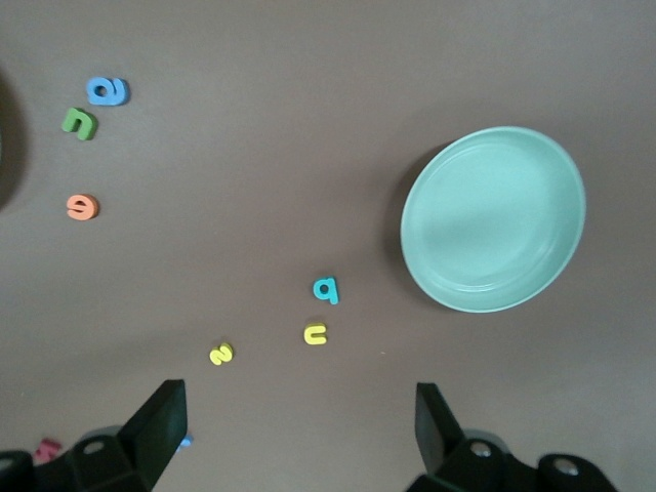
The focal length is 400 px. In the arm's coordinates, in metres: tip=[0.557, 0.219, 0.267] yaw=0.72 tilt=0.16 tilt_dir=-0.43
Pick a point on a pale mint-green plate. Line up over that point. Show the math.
Pale mint-green plate: at (493, 220)
Going straight down, the gripper lands at: (301, 238)
Gap right in the picture ≈ 0.211 m
Gap up in the picture ≈ 0.015 m
Picture right, in the arm's axes = (cos(yaw), sin(yaw)) = (cos(0.72), sin(0.72)) = (0.752, 0.659)
Picture up, in the arm's axes = (-sin(yaw), cos(yaw)) = (-0.659, 0.752)
Move = gap right × picture right + gap up × picture up = 0.211 × (0.752, 0.659) + 0.015 × (-0.659, 0.752) = (0.149, 0.150) m
Goal = tip + move = (0.557, 0.219) + (0.149, 0.150) = (0.706, 0.369) m
Length of the move = √(0.149² + 0.150²) = 0.211 m
Already lined up (within 0.02 m)? 0.211 ≥ 0.02, so no
